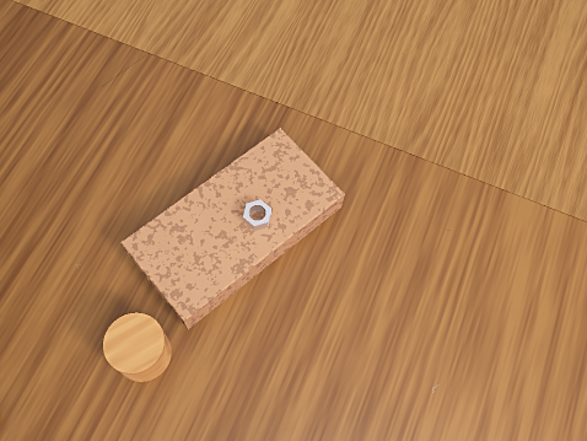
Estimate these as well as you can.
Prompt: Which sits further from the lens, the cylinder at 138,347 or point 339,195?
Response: point 339,195

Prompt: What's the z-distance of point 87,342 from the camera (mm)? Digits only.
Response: 375

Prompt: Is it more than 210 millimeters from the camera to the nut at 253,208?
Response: Yes

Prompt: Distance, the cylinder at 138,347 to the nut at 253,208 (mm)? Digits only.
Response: 108

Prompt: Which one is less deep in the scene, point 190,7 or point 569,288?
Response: point 569,288

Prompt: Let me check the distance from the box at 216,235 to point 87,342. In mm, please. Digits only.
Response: 102

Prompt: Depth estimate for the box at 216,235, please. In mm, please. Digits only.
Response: 382

